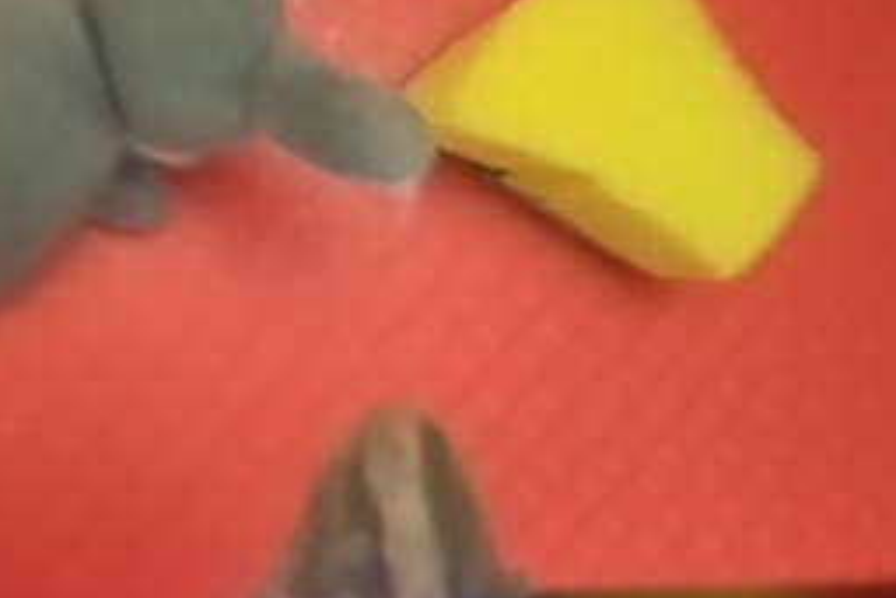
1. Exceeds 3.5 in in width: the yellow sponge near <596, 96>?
no
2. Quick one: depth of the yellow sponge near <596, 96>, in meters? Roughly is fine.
0.18
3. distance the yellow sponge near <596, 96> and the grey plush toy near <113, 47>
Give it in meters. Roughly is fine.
0.07
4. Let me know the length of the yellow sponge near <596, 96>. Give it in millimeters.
57
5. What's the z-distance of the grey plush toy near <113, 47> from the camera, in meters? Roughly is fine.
0.15
